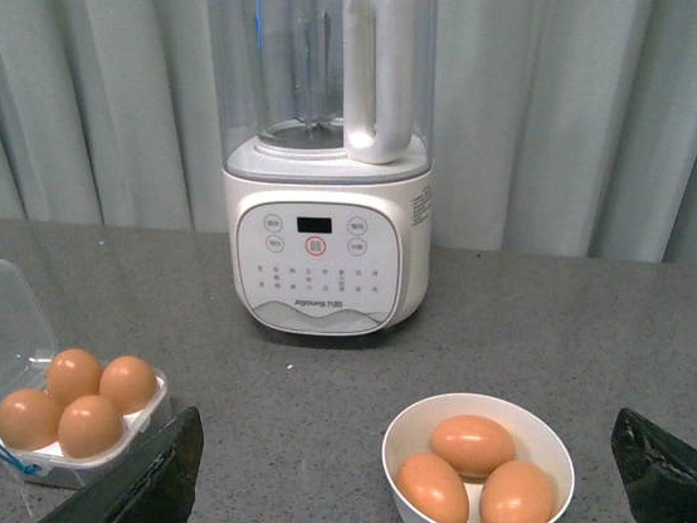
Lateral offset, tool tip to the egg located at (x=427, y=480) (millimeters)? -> 36 millimeters right
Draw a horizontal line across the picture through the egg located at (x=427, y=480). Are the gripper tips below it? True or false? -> False
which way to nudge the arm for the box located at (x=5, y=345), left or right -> Left
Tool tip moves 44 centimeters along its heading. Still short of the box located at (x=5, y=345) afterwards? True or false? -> False
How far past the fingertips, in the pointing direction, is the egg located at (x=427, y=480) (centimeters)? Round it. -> 14 centimeters
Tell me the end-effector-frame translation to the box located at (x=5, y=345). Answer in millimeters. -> 288 millimeters left, then 153 millimeters down, then 250 millimeters forward
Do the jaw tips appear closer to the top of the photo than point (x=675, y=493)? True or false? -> True
